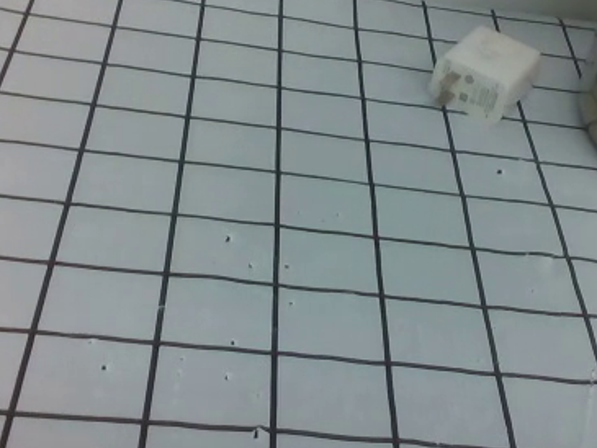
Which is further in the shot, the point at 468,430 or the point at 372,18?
the point at 372,18

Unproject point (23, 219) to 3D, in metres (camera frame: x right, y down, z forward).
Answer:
(-0.118, -0.002, 0.433)

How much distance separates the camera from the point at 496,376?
0.404m

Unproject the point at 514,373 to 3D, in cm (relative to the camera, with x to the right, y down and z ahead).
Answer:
(9.0, 6.3, 40.8)

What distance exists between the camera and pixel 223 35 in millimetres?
582

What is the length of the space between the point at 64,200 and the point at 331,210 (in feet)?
0.400

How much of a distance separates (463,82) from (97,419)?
0.954ft

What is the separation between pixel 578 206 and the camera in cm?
50.6

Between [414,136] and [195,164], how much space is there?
4.91 inches

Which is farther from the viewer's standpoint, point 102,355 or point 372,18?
point 372,18

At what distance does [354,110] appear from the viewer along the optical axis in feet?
1.779

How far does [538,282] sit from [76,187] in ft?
0.712

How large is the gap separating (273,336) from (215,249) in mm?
56

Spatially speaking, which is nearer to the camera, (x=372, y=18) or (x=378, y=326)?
(x=378, y=326)

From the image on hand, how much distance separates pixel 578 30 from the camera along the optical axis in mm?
662

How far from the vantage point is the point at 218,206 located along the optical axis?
1.509ft

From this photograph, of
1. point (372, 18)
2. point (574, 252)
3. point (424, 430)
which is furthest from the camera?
point (372, 18)

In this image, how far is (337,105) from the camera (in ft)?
1.779

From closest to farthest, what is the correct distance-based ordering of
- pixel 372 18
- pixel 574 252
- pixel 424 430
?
1. pixel 424 430
2. pixel 574 252
3. pixel 372 18

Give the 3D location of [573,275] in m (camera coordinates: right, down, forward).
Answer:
(0.130, 0.024, 0.462)

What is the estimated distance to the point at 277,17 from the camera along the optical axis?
1.994 ft

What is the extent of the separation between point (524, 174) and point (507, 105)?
1.93 inches

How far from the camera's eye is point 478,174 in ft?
1.689
